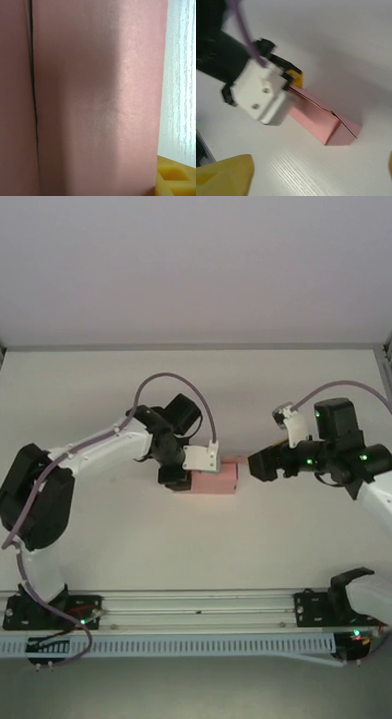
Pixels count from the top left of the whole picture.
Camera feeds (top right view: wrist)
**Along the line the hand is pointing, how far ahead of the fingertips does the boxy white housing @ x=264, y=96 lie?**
About 7.6 cm, forward only.

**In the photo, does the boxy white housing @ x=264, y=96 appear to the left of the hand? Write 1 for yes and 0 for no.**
1

